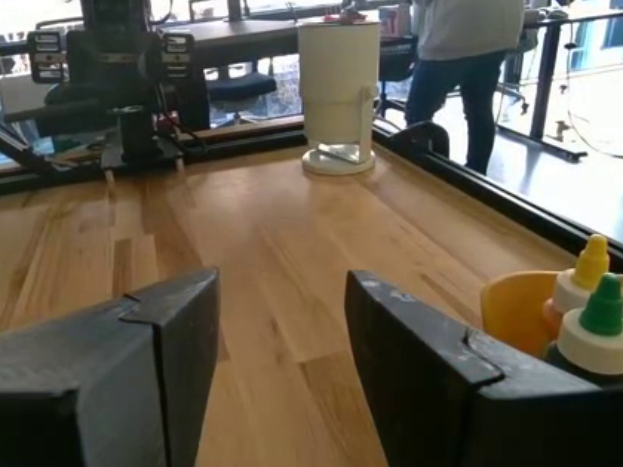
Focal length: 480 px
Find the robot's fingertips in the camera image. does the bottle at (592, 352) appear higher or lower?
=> The bottle at (592, 352) is lower in the camera image.
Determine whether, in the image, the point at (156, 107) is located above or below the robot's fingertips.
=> The point at (156, 107) appears above the robot's fingertips in the image.
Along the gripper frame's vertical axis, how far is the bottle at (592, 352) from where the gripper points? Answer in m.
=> Shift 0.065 m down.
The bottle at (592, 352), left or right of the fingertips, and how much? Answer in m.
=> It's 0.127 m right.
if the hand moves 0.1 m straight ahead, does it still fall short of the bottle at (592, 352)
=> nope
